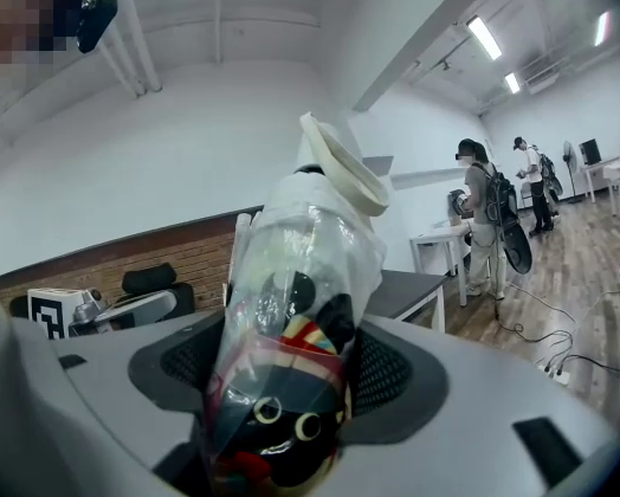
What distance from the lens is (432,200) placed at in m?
2.325

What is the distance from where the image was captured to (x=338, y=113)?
1.480 metres

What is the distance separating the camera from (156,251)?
113.7 centimetres

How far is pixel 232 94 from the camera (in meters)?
1.238

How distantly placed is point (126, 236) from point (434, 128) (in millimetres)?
4284

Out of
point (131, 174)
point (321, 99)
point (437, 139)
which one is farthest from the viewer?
point (437, 139)

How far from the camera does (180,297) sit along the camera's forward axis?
104.3 cm

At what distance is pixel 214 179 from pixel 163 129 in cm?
70.7

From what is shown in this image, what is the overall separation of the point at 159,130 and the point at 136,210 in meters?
0.729

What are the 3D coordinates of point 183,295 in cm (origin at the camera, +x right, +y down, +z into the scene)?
(-86.0, 35.0, 105.9)

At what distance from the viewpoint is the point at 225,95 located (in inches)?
47.77

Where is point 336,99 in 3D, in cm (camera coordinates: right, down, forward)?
(32.9, -156.3, 153.0)

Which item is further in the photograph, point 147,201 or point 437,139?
point 437,139

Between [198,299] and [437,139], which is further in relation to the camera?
[437,139]

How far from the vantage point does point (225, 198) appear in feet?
4.013

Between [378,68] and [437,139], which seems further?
[437,139]

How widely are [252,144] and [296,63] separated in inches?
55.89

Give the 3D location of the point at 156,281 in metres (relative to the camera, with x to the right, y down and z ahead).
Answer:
(-0.999, 0.248, 0.938)

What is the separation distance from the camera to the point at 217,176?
120.0 cm

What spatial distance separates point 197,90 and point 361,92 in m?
1.576

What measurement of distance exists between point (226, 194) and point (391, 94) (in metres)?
2.830

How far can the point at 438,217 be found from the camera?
7.700ft

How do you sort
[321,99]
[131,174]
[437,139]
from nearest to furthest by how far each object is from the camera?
[131,174] < [321,99] < [437,139]
